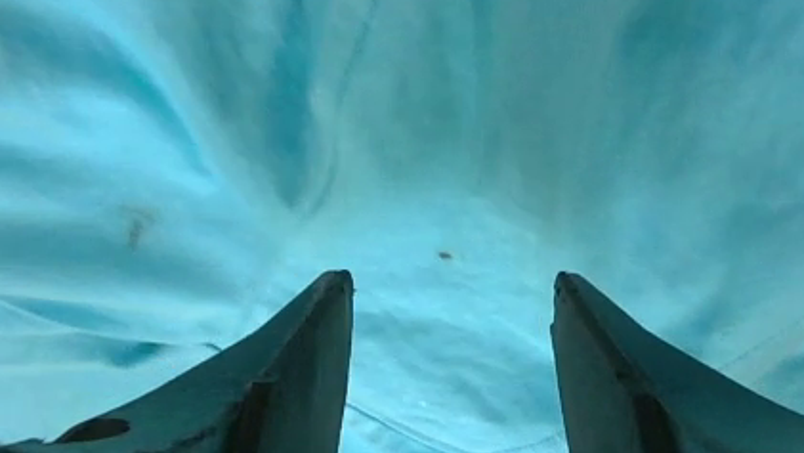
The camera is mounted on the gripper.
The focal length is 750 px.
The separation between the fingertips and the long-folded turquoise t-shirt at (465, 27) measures 0.054 m.
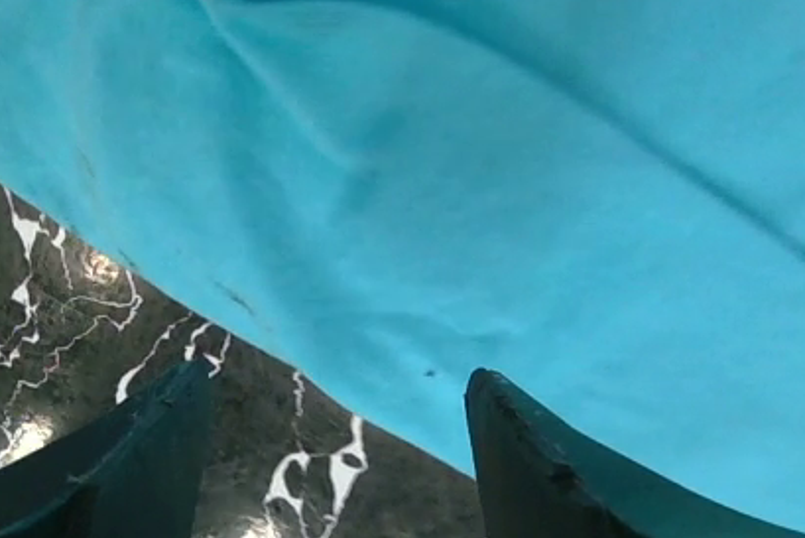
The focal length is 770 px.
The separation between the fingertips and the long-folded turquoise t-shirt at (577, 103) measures 0.095 m.
